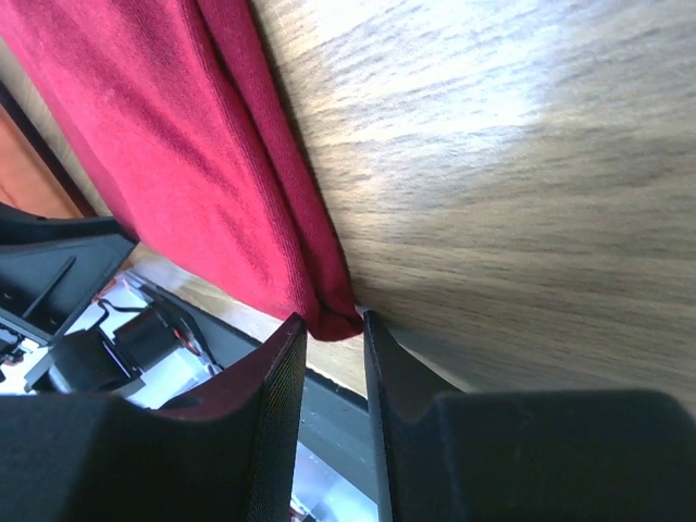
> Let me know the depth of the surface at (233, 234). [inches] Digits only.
6.1
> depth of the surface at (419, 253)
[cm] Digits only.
10.9
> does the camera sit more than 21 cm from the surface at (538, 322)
no
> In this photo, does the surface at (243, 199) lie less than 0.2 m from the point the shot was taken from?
yes
